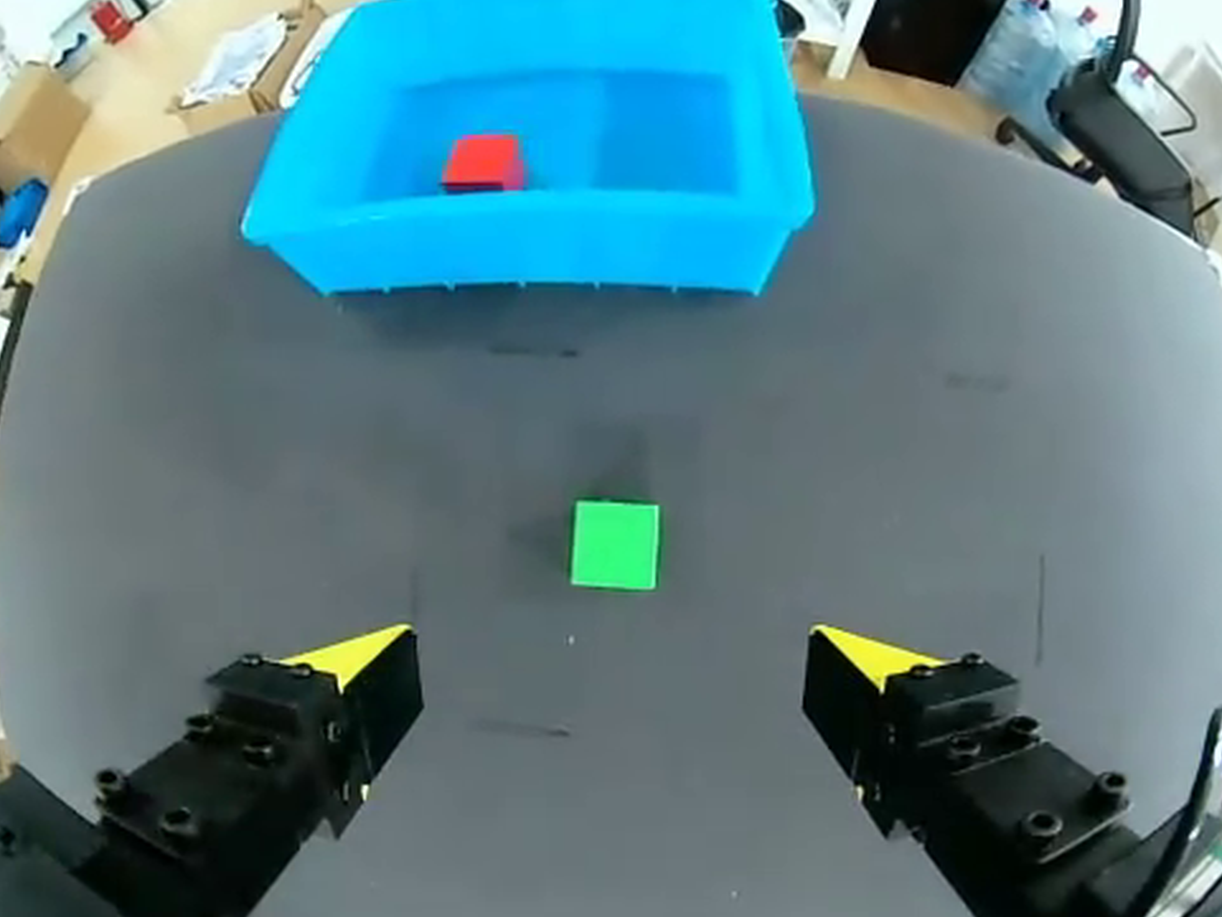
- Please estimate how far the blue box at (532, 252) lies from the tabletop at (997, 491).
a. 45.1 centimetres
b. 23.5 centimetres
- b. 23.5 centimetres
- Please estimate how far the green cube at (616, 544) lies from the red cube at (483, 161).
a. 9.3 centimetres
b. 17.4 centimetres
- b. 17.4 centimetres
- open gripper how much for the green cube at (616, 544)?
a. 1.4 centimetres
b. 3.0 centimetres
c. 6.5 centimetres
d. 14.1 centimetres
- b. 3.0 centimetres
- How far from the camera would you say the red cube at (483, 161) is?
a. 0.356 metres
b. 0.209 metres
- b. 0.209 metres
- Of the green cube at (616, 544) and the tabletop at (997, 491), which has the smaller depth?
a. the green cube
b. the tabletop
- a. the green cube
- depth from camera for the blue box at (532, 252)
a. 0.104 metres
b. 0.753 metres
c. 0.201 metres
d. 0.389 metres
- c. 0.201 metres
